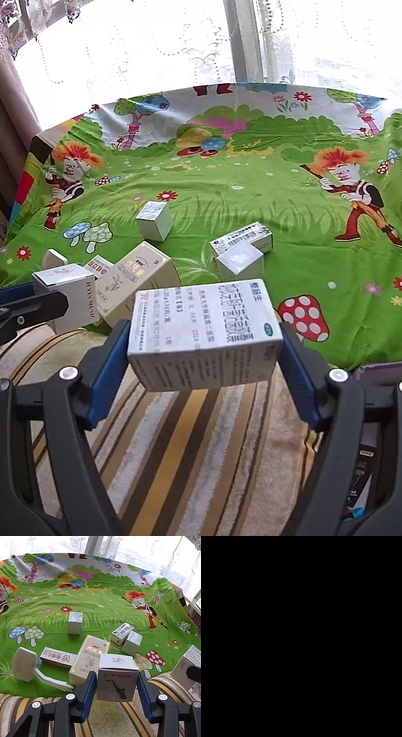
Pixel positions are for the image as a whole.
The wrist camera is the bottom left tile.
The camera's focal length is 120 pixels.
Operator: what is distance of the white brush at (23, 666) to the camera
Roughly is fine.
Robot: 0.16 m.
Operator: If I'm looking through this camera, how far away is the striped cushion at (118, 731)? Roughly is fine.
Robot: 0.11 m.
Operator: What size is the silver cube at (74, 623) along its longest edge? Roughly is fine.
Robot: 0.06 m.
